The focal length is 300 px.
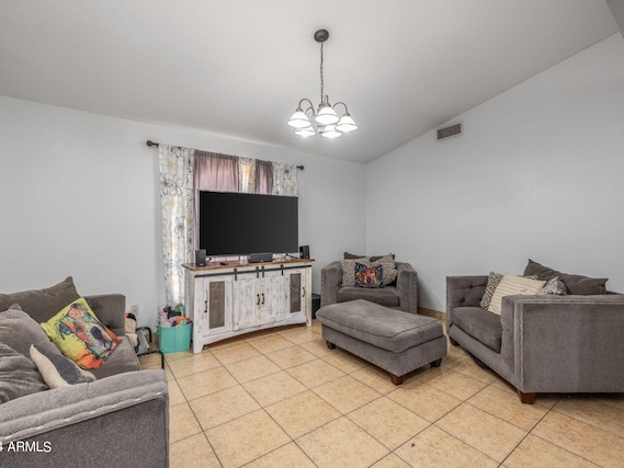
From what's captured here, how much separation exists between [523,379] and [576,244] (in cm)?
155

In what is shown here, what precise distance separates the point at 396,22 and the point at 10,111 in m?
3.32

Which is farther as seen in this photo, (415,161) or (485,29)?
(415,161)

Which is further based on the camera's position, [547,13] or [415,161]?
[415,161]

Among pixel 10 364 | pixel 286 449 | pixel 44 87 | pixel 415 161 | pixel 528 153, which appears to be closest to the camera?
pixel 10 364

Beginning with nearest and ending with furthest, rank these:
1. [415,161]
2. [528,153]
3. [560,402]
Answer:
[560,402] < [528,153] < [415,161]

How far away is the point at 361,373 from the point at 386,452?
3.08 ft

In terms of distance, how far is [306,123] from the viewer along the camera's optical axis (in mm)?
2283

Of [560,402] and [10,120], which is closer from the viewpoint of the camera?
[560,402]

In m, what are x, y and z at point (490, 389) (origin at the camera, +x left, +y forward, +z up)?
(-1.36, 2.25, -1.18)

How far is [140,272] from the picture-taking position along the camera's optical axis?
331 cm

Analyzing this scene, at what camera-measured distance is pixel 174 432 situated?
1.85m

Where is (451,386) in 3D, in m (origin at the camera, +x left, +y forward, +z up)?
(-1.09, 2.31, -1.19)

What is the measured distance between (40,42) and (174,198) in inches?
63.1

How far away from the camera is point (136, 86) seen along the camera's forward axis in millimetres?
2713

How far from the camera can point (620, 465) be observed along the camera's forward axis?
1.48 m

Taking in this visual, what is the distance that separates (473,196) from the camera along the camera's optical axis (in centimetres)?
363

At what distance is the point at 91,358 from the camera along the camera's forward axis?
184 centimetres

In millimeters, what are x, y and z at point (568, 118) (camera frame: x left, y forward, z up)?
(-2466, 2807, 1105)

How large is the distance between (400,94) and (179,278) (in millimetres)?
3139

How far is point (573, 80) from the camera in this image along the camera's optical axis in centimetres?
276

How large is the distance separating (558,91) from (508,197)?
3.61ft

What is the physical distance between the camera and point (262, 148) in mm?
4112
